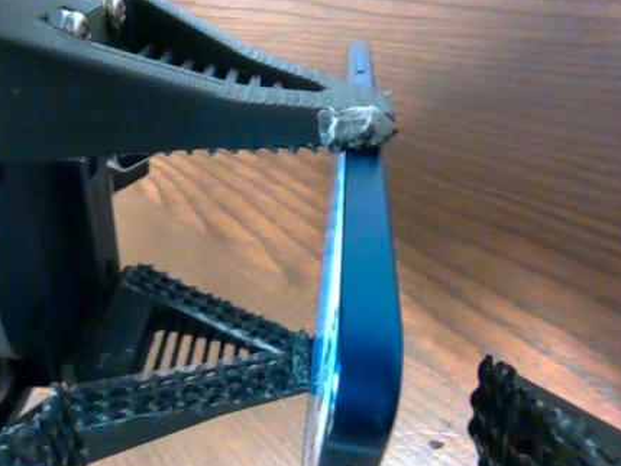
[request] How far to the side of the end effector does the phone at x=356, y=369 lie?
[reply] right 1.1 cm
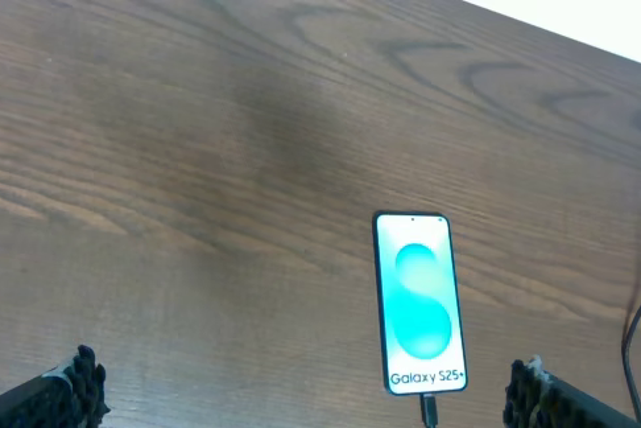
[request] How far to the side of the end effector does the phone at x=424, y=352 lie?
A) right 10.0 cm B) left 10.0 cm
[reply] A)
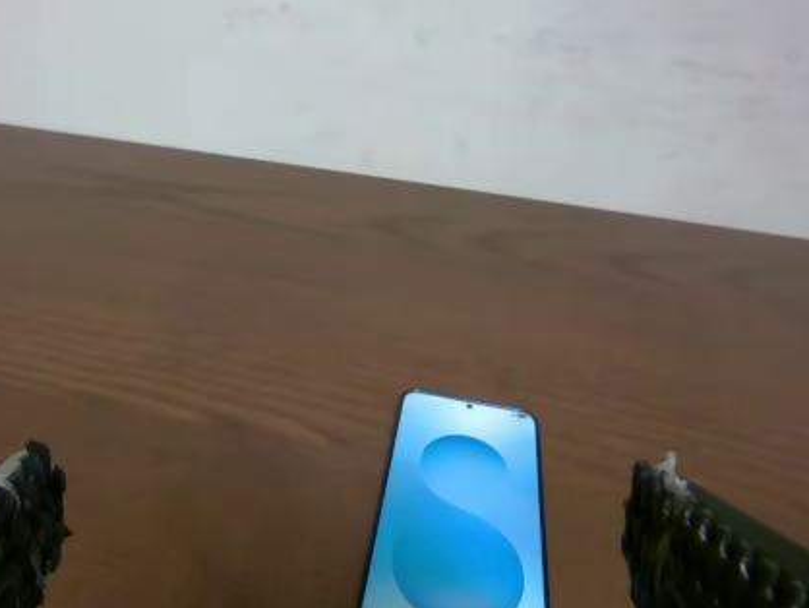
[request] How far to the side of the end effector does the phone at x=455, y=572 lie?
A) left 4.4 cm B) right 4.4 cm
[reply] B)
